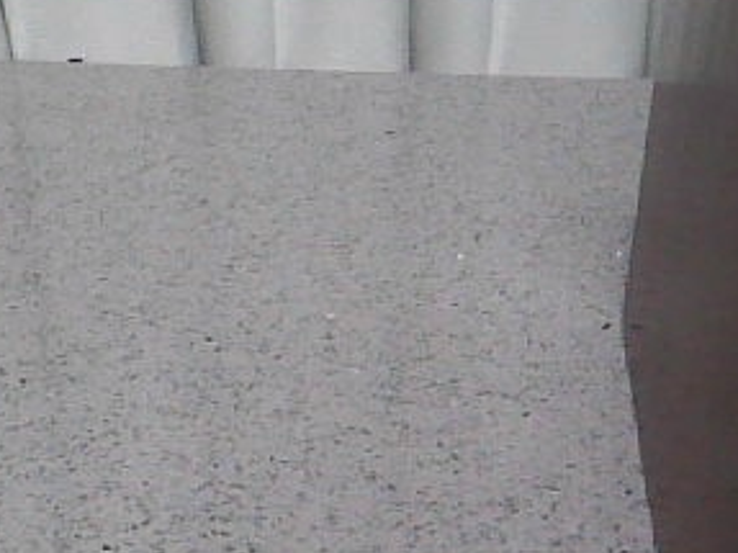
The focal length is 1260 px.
- From where this photo was taken, how far away is the point at (556, 405)? Report lengths in inches. Roughly is fine.
- Around 19 inches
- is the point at (410, 273) closer than 30 inches to the camera
Reply YES or NO.
- YES
- The point at (397, 379) — depth? Report lengths in inches. Roughly is fine.
- Around 19 inches
- From this vantage point, how far off is the point at (381, 420)? Report lengths in inches. Roughly is fine.
- Around 18 inches
- what is distance of the point at (273, 441) to the camera
Report lengths in inches. Roughly is fine.
- Around 18 inches
